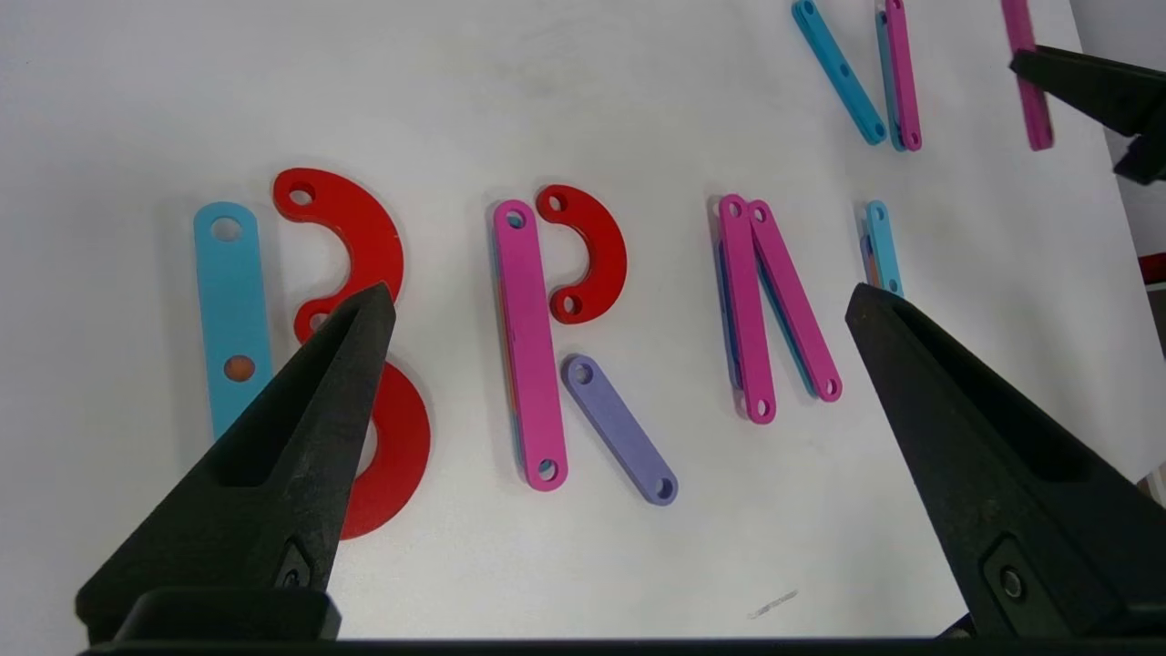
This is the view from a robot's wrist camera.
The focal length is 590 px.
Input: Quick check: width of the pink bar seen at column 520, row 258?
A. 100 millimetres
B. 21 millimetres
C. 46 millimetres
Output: B
